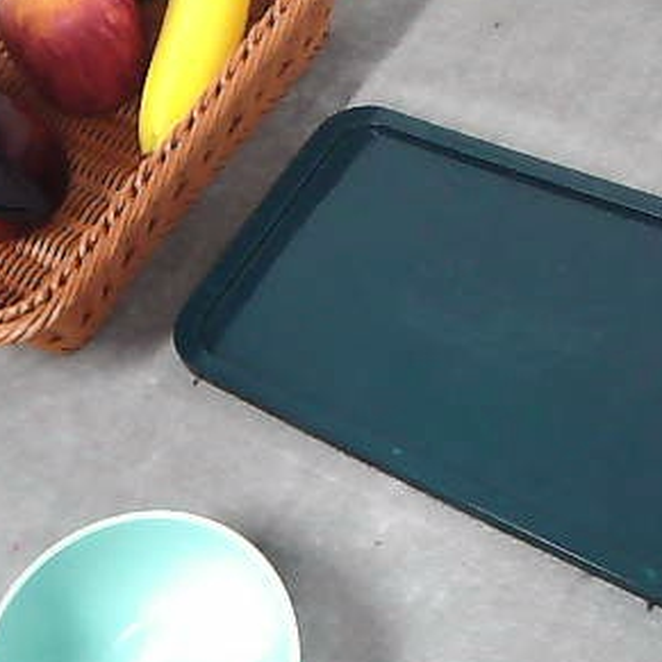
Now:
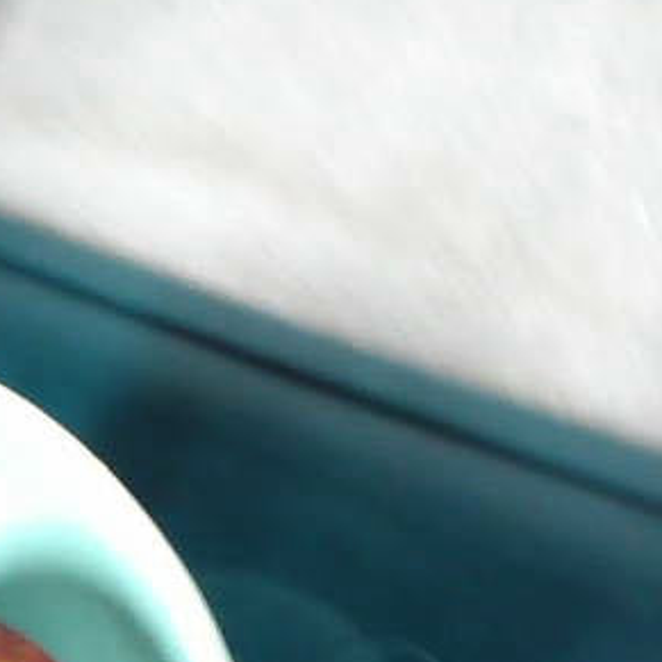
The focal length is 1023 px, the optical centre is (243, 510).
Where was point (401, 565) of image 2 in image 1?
[602, 266]
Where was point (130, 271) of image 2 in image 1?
[472, 138]
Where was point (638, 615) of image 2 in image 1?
out of view
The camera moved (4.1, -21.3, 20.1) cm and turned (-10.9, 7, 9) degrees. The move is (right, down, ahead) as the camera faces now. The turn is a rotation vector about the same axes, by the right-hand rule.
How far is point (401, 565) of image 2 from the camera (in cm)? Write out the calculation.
Same point in image 1: (602, 266)
Lens distortion: small
With the camera's turn undone = (602, 266) rotated by (10.9, -7, -9) degrees = (428, 14)
Shift in y = 14 - 565 = -551 px
Pixels from centre = 14 - 510 = -496 px
Depth = (focal length * move down - pixels from centre * move ahead) / shift = (1023 * (-21.3) - (-496) * 20.1) / (-551) = (-21789.9 - (-9969.6)) / (-551) = -11820.3 / (-551) = 21.5 cm
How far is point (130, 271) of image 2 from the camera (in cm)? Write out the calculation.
Same point in image 1: (472, 138)
Lens distortion: small
With the camera's turn undone = (472, 138) rotated by (10.9, -7, -9) degrees = (278, -117)
Shift in y = -117 - 271 = -388 px
Pixels from centre = -117 - 510 = -627 px
Depth = (focal length * move down - pixels from centre * move ahead) / shift = (1023 * (-21.3) - (-627) * 20.1) / (-388) = (-21789.9 - (-12602.7)) / (-388) = -9187.2 / (-388) = 23.7 cm
